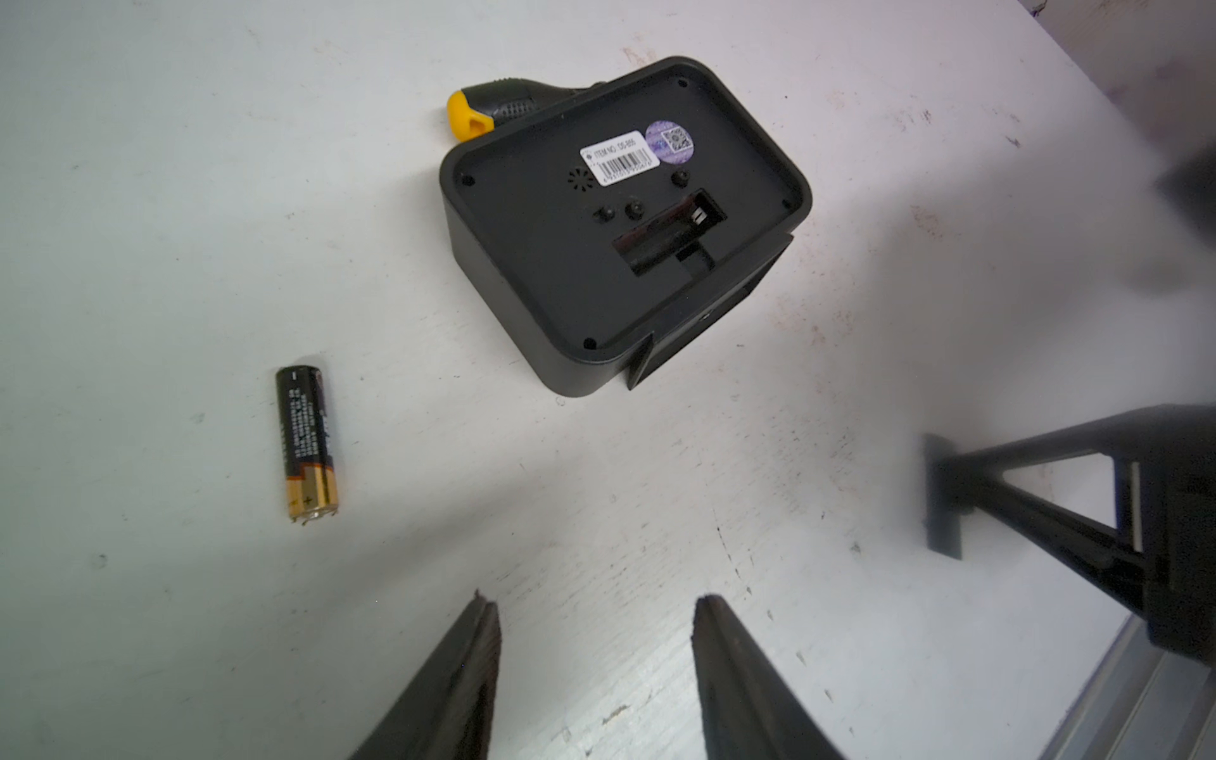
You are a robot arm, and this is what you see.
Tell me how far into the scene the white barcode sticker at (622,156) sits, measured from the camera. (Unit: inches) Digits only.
7.2

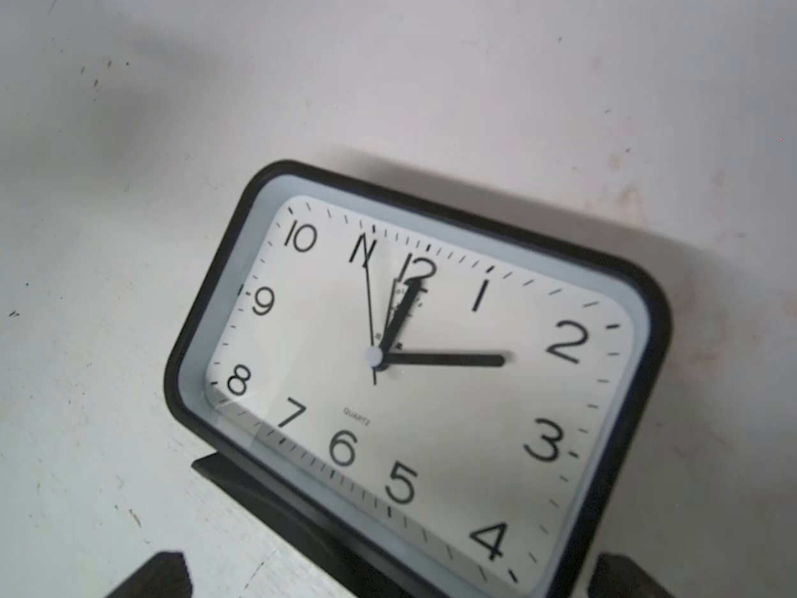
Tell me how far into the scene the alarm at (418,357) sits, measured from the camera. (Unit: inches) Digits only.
5.2

